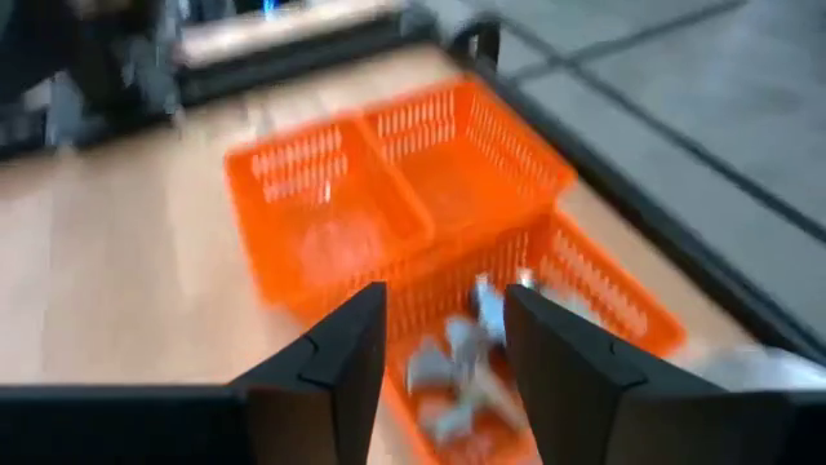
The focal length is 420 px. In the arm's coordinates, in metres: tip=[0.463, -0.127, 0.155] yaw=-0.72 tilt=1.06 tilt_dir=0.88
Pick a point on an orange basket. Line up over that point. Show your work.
Orange basket: pixel (546, 246)
Going straight down, the gripper lands at: (446, 451)
Offset right in the image ≈ 0.074 m
Offset up in the image ≈ 0.120 m
Image right, in the arm's axes = (cos(yaw), sin(yaw)) = (cos(-0.72), sin(-0.72)) = (0.752, -0.659)
Image up, in the arm's axes = (-sin(yaw), cos(yaw)) = (0.659, 0.752)
Move = offset right × image right + offset up × image up = 0.074 × (0.752, -0.659) + 0.120 × (0.659, 0.752) = (0.135, 0.041) m
Goal = tip + move = (0.463, -0.127) + (0.135, 0.041) = (0.598, -0.086) m
Length of the move = √(0.135² + 0.041²) = 0.141 m
Lined up already (within 0.02 m)? 0.141 ≥ 0.02, so no
